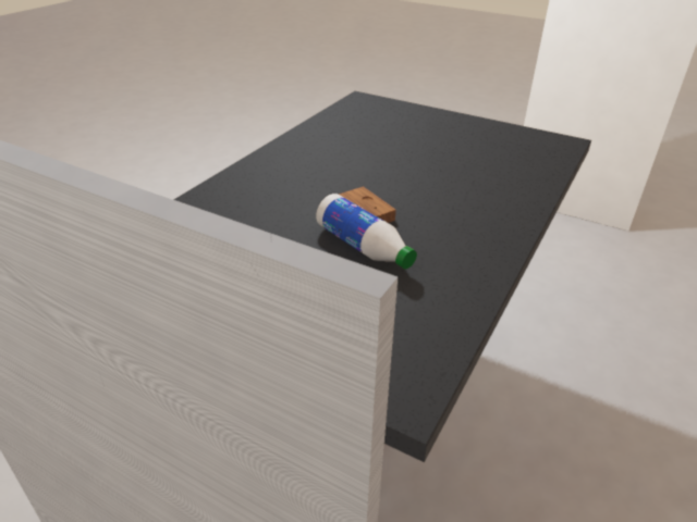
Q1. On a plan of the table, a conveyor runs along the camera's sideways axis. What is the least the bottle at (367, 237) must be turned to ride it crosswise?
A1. 42°.

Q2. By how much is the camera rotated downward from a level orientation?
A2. 36°.

